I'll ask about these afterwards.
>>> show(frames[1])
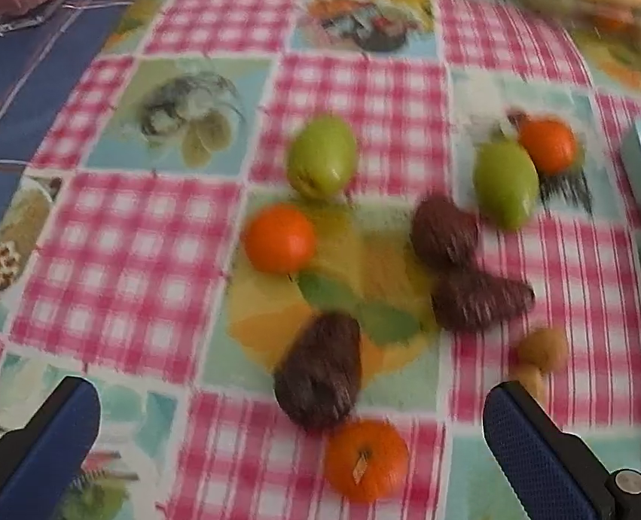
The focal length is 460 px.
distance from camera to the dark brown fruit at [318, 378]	0.187 metres
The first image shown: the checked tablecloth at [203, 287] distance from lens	0.242 metres
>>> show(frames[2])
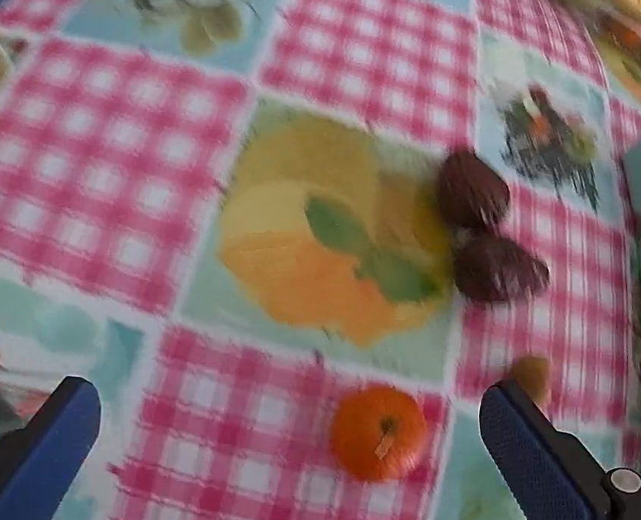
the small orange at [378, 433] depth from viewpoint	0.150 metres
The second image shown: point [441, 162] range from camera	0.216 metres
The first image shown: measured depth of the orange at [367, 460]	0.173 metres
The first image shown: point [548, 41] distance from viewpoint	0.336 metres
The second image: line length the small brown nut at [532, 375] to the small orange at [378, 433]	0.081 metres
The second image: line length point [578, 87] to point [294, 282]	0.269 metres
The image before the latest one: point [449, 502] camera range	0.186 metres
